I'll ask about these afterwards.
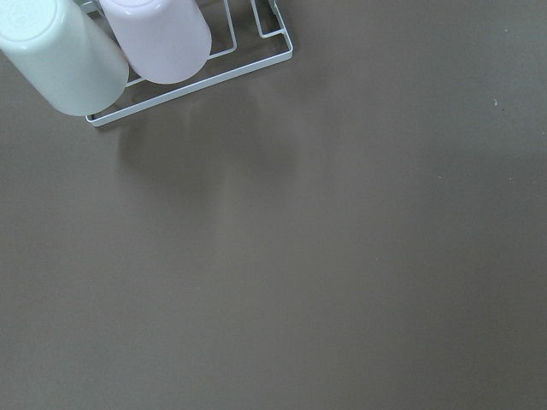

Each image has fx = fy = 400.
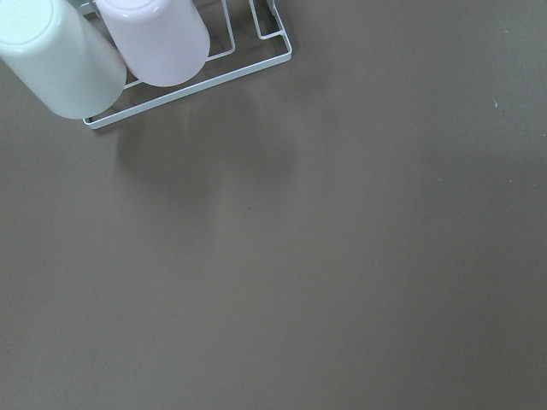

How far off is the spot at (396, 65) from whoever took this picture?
433 mm, roughly.
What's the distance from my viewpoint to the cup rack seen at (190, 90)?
I'd estimate 423 mm.
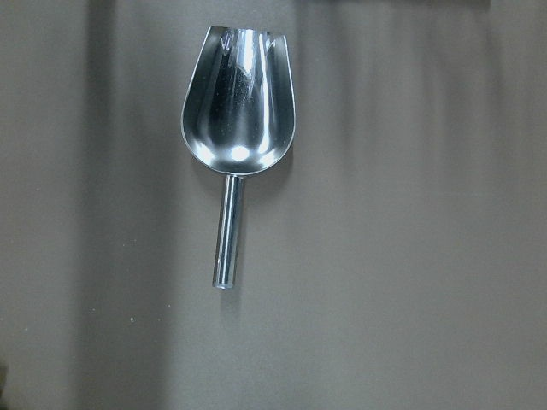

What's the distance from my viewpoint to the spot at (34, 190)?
It's 367 mm away.
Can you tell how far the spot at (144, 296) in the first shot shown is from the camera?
It's 400 mm away.
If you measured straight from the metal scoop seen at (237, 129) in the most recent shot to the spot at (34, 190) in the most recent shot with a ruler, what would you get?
The distance is about 198 mm.
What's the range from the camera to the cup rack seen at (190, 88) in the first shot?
It's roughly 422 mm from the lens.
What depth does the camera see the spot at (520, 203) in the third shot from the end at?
Estimated at 414 mm.
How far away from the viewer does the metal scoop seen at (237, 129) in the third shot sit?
Roughly 351 mm.
